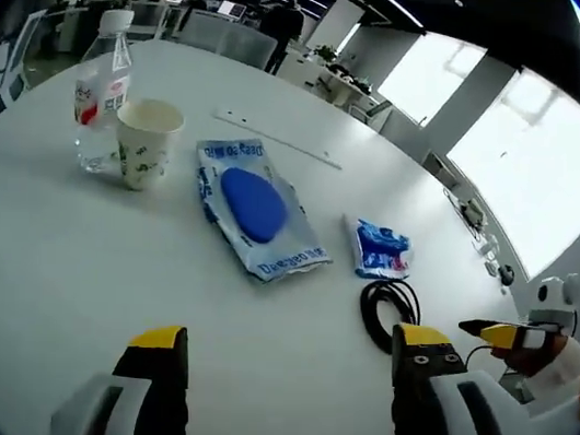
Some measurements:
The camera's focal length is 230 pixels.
1. Please tell me the depth of pixel 357,285 as seen from the camera.
~283 mm
2. How far is pixel 311,395 from me, looking through this camera?
~161 mm
3. Of the two, pixel 418,67 and pixel 159,155, which is closest to the camera?
pixel 159,155
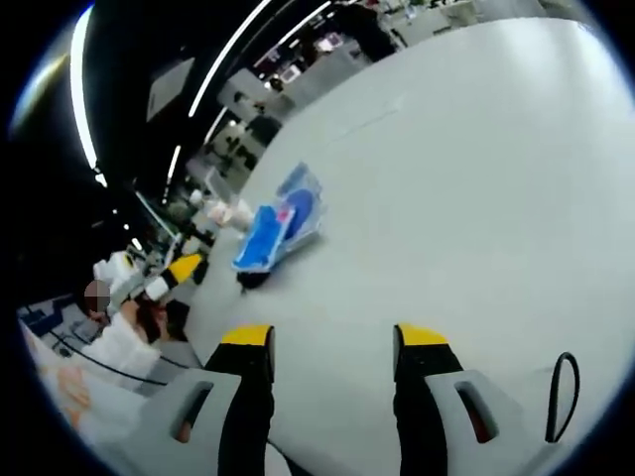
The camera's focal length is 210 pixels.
4. Please tell me the depth of pixel 378,360 as seen from the camera.
~149 mm
5. How far is pixel 346,380 from me, looking through this camera?
~155 mm
6. Of the two, pixel 284,109 and pixel 292,313, which is closest to the camera?
pixel 292,313
